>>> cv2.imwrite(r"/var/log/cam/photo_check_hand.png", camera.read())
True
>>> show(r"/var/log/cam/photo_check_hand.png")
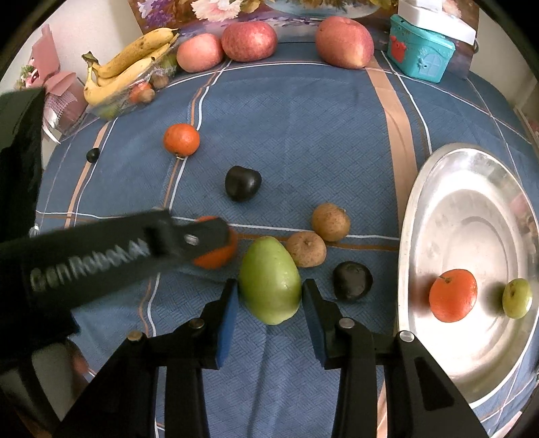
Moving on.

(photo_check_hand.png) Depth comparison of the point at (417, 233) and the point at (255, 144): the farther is the point at (255, 144).
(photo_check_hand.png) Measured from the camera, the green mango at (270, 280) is 0.106 meters away.
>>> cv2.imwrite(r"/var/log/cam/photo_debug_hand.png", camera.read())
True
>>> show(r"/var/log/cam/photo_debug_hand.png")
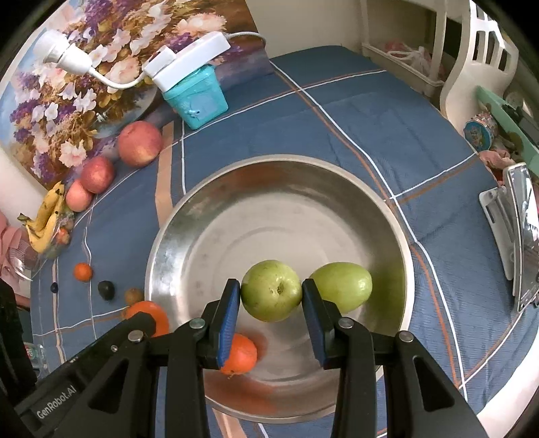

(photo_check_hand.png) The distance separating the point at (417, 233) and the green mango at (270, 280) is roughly 0.116 meters.
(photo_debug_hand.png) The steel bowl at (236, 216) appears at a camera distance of 0.211 meters.
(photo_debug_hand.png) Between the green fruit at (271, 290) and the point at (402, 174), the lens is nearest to the green fruit at (271, 290).
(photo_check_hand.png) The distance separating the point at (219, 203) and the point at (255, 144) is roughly 0.063 meters.
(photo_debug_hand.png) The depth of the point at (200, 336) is 0.072 meters.
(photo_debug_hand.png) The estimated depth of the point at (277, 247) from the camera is 0.192 meters.
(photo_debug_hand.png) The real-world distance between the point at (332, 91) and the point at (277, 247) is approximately 0.251 meters.
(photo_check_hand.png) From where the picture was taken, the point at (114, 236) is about 0.039 meters away.
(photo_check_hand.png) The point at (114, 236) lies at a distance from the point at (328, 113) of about 0.194 meters.
